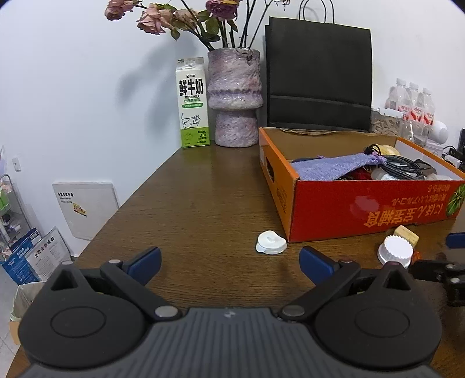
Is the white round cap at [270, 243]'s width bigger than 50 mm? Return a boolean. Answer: false
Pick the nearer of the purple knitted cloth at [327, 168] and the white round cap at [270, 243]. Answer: white round cap
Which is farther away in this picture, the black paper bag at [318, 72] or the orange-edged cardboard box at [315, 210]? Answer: black paper bag
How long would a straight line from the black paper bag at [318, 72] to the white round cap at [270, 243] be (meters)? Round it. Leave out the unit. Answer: 0.43
